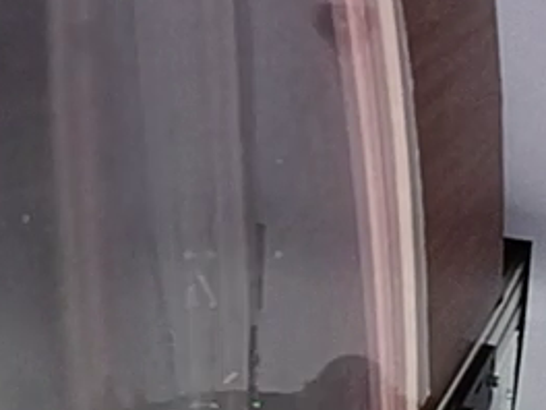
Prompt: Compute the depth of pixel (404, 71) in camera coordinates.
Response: Approximately 13.8 in

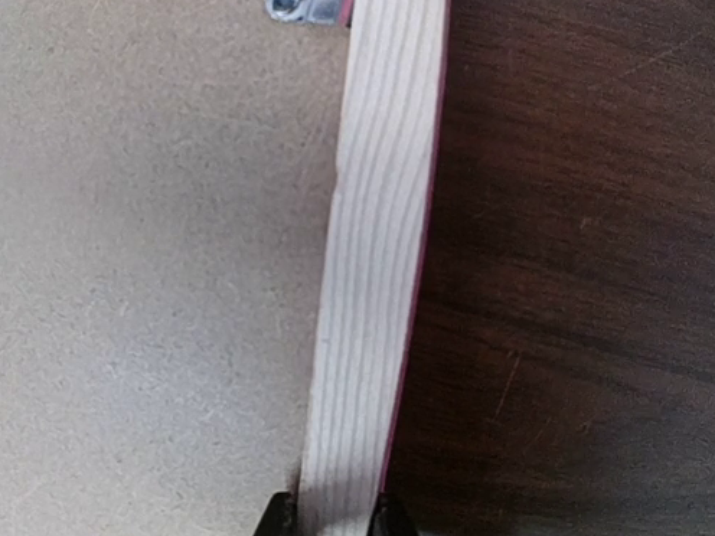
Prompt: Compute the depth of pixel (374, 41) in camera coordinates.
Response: Approximately 2.9 in

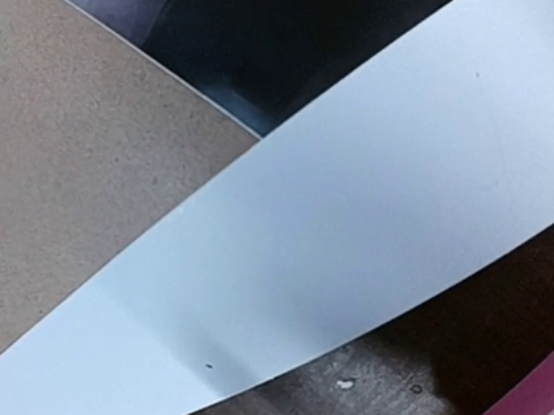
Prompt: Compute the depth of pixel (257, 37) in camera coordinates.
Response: Approximately 3.7 in

